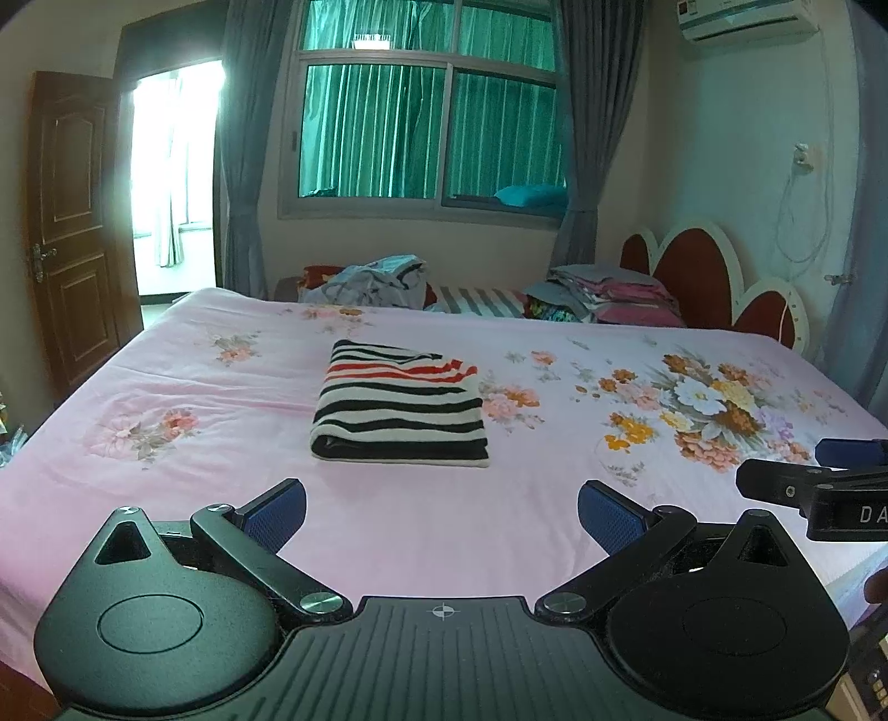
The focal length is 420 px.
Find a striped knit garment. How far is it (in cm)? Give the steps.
Pixel: (389, 404)
Endpoints: (319, 399), (481, 406)
Size in the image = √((481 - 319)² + (406 - 399)²) = 162 px
Actual size ≈ 21.5 cm
Distance from the camera = focal length × actual size / size in the image = 420 × 21.5 / 162 = 55.7 cm
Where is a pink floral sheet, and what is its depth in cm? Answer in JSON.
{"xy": [201, 411], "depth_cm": 52.3}
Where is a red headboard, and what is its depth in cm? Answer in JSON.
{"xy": [698, 266], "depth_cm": 163.5}
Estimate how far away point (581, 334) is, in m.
0.97
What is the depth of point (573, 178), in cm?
206.3
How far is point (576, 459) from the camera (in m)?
0.53
